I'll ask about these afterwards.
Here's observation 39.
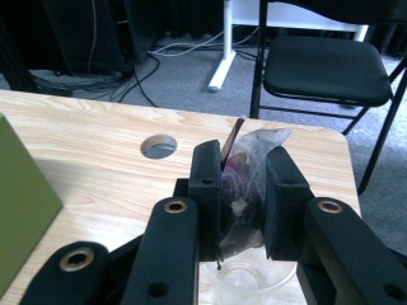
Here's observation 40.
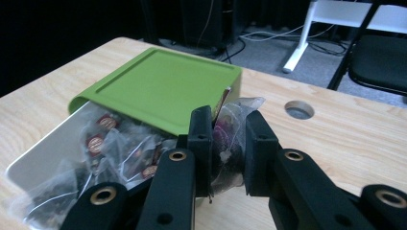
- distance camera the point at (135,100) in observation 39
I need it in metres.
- about 1.56 metres
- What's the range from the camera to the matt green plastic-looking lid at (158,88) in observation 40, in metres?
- about 0.23 metres
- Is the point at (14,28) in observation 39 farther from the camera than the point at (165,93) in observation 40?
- yes
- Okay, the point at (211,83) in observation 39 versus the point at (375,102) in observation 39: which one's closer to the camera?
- the point at (375,102) in observation 39
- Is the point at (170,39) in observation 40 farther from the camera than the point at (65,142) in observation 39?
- yes
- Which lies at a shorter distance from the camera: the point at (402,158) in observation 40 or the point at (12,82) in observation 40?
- the point at (402,158) in observation 40
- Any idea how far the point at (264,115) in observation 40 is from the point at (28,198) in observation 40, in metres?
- about 0.33 metres
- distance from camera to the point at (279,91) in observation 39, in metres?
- about 0.82 metres
